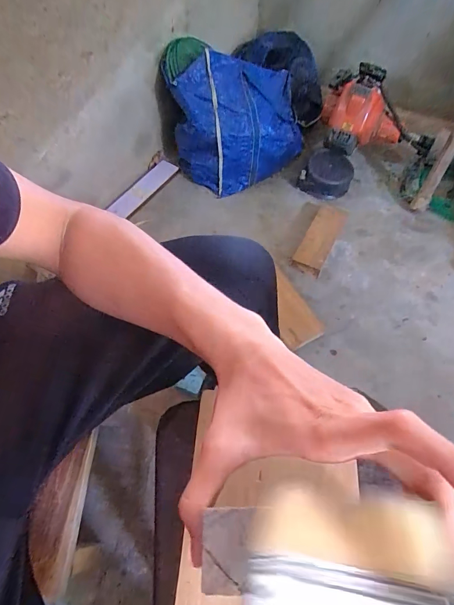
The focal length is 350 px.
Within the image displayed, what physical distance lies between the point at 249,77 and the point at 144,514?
116.6cm

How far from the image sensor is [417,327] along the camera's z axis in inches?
36.86

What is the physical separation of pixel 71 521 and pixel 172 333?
491 millimetres

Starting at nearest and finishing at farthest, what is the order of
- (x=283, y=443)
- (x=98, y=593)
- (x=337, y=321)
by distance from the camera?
(x=283, y=443)
(x=98, y=593)
(x=337, y=321)

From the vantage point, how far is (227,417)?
0.210 meters

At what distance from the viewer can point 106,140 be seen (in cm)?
121.8

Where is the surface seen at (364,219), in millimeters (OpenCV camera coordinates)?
(433, -259, 1099)

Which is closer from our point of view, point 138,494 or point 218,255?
point 218,255

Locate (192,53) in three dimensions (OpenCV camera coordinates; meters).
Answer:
(-0.103, -0.750, 1.049)

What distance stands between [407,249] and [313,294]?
340 mm

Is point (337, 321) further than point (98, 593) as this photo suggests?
Yes

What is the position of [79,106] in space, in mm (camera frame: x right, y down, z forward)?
(-466, -620, 1101)

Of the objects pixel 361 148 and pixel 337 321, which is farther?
pixel 361 148

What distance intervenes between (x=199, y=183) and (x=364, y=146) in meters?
0.558

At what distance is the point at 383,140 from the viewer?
43.91 inches

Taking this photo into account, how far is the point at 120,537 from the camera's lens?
69.2 centimetres

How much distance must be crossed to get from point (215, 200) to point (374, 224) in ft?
1.719

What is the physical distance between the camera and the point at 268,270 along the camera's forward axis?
424 mm

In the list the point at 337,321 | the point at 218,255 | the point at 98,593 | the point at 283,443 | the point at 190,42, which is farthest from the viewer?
the point at 190,42

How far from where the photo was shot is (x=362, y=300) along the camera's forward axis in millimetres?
960

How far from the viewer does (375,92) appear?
3.386ft

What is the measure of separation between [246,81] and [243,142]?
0.547 ft

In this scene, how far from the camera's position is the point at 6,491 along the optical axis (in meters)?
0.340
